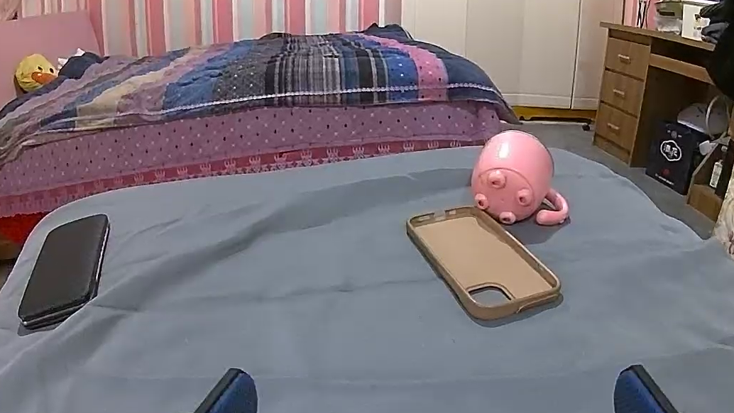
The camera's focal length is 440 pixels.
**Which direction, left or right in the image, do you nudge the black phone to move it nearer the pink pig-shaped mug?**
right

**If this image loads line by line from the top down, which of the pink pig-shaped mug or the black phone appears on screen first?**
the pink pig-shaped mug

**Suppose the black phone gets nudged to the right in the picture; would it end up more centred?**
yes

